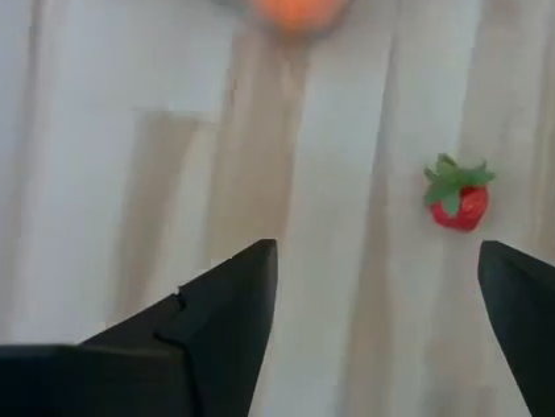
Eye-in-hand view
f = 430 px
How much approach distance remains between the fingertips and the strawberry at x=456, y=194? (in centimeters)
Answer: approximately 10.3 cm
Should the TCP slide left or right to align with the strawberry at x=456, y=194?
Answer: right
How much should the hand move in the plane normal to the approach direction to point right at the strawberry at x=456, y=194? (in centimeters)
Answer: right: 4.7 cm; down: 2.3 cm
